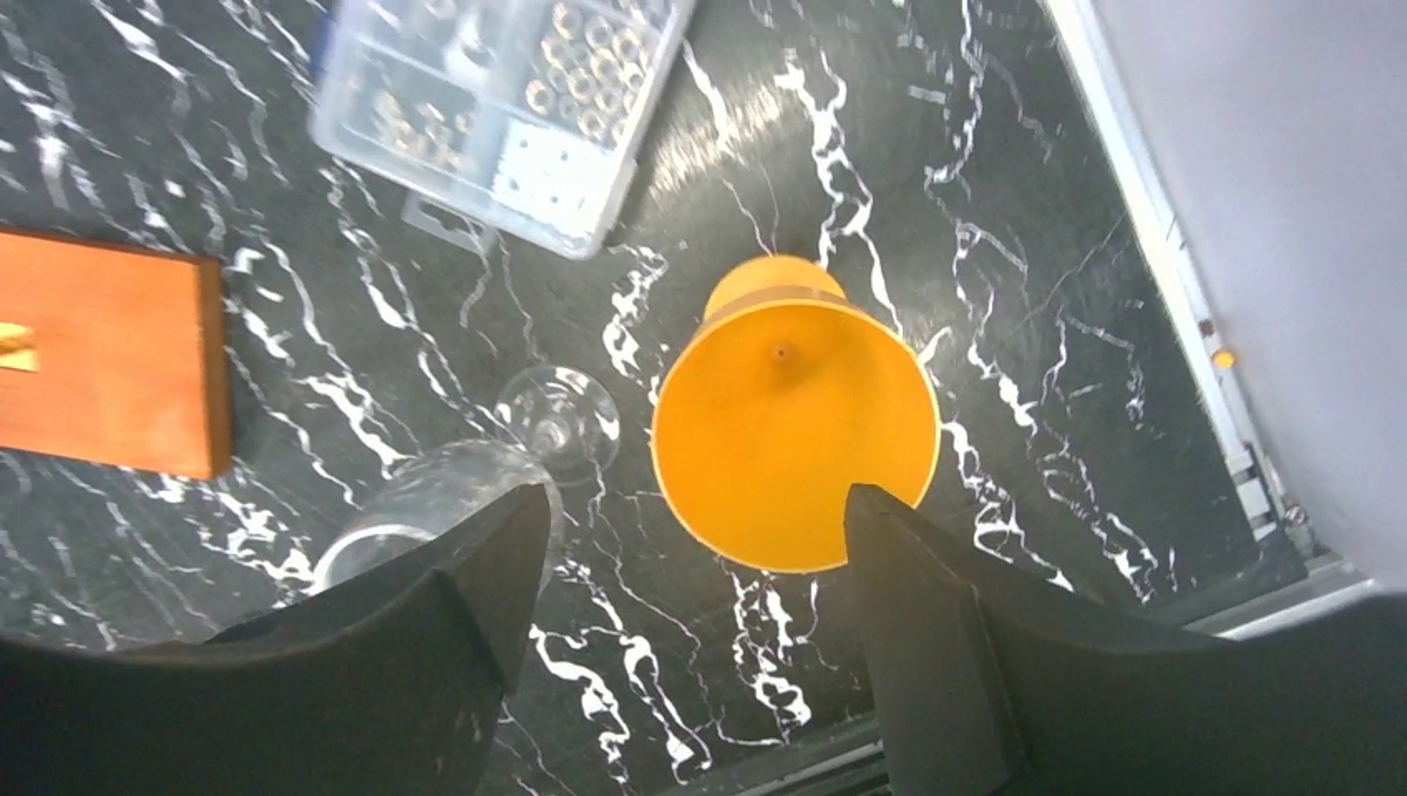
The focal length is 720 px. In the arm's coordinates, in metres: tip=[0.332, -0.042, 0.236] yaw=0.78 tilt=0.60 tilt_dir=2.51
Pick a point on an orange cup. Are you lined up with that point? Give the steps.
Orange cup: at (798, 405)
Going straight down, the gripper lands at: (742, 320)
Offset right in the picture ≈ 0.026 m
Offset up in the picture ≈ -0.019 m
Picture right, in the arm's axes = (cos(yaw), sin(yaw)) = (cos(0.78), sin(0.78)) = (0.711, 0.703)
Picture up, in the arm's axes = (-sin(yaw), cos(yaw)) = (-0.703, 0.711)
Move = offset right × picture right + offset up × picture up = 0.026 × (0.711, 0.703) + (-0.019) × (-0.703, 0.711) = (0.032, 0.005) m
Target = tip + move = (0.332, -0.042) + (0.032, 0.005) = (0.364, -0.037) m
Distance to move = √(0.032² + 0.005²) = 0.032 m
Lined up (within 0.02 m)? 0.032 ≥ 0.02, so no
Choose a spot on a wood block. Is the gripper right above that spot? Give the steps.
Wood block: at (115, 380)
Going straight down, the gripper lands at: (742, 320)
Offset right in the picture ≈ -0.331 m
Offset up in the picture ≈ -0.032 m
Picture right, in the arm's axes = (cos(yaw), sin(yaw)) = (cos(0.78), sin(0.78)) = (0.711, 0.703)
Picture up, in the arm's axes = (-sin(yaw), cos(yaw)) = (-0.703, 0.711)
Move = offset right × picture right + offset up × picture up = -0.331 × (0.711, 0.703) + (-0.032) × (-0.703, 0.711) = (-0.213, -0.255) m
Target = tip + move = (0.332, -0.042) + (-0.213, -0.255) = (0.119, -0.297) m
Distance to move = √((-0.213)² + (-0.255)²) = 0.332 m
Lined up (within 0.02 m)? 0.332 ≥ 0.02, so no
